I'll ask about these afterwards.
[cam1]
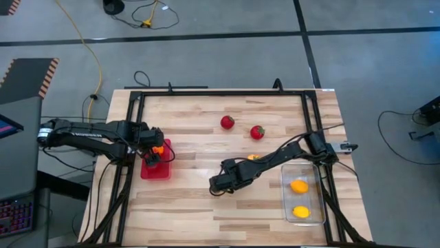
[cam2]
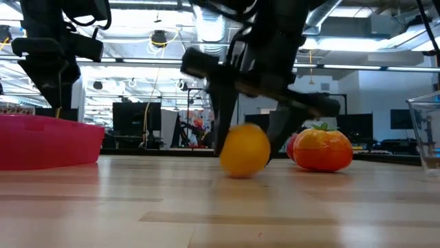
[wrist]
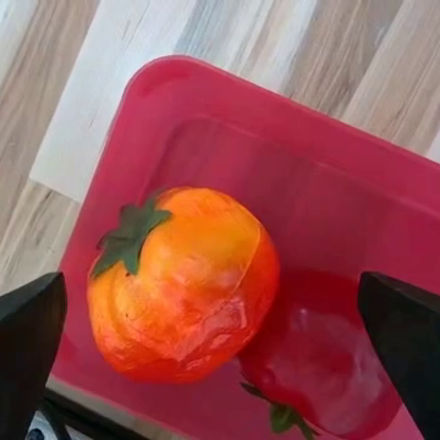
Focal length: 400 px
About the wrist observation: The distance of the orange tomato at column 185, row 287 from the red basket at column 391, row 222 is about 0.13 m.
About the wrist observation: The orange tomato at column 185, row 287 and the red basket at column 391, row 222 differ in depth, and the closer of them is the orange tomato.
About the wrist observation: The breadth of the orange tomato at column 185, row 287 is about 0.06 m.
